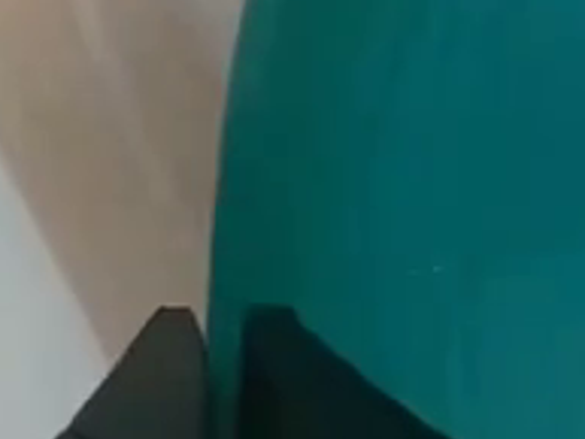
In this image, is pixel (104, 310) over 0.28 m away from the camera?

no

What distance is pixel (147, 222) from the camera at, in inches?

6.0

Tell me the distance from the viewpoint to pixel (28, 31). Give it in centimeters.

14.4

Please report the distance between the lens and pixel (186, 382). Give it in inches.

3.4

